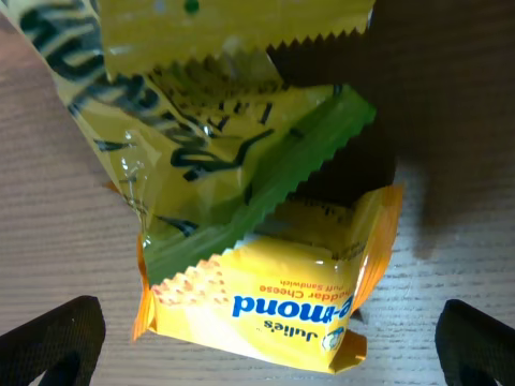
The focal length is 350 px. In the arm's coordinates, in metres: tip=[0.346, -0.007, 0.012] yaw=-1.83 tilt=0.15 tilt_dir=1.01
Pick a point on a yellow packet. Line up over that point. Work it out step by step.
Yellow packet: pixel (261, 305)
Spot straight below the gripper: (264, 316)
Gap right in the image ≈ -0.001 m
Gap up in the image ≈ 0.006 m
Image right, in the arm's axes = (cos(yaw), sin(yaw)) = (cos(-1.83), sin(-1.83)) = (-0.256, -0.967)
Image up, in the arm's axes = (-sin(yaw), cos(yaw)) = (0.967, -0.256)
Move = gap right × image right + gap up × image up = -0.001 × (-0.256, -0.967) + 0.006 × (0.967, -0.256) = (0.006, -0.001) m
Target = tip + move = (0.346, -0.007) + (0.006, -0.001) = (0.352, -0.008) m
Distance to move = √(0.006² + (-0.001)²) = 0.006 m
Lined up before the move (within 0.02 m)? 0.006 < 0.02, so yes
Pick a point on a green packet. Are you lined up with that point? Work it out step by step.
Green packet: pixel (208, 135)
Spot straight below the gripper: (264, 316)
Gap right in the image ≈ -0.006 m
Gap up in the image ≈ 0.055 m
Image right, in the arm's axes = (cos(yaw), sin(yaw)) = (cos(-1.83), sin(-1.83)) = (-0.256, -0.967)
Image up, in the arm's axes = (-sin(yaw), cos(yaw)) = (0.967, -0.256)
Move = gap right × image right + gap up × image up = -0.006 × (-0.256, -0.967) + 0.055 × (0.967, -0.256) = (0.055, -0.008) m
Target = tip + move = (0.346, -0.007) + (0.055, -0.008) = (0.401, -0.015) m
Distance to move = √(0.055² + (-0.008)²) = 0.056 m
Lined up (within 0.02 m)? 0.056 ≥ 0.02, so no
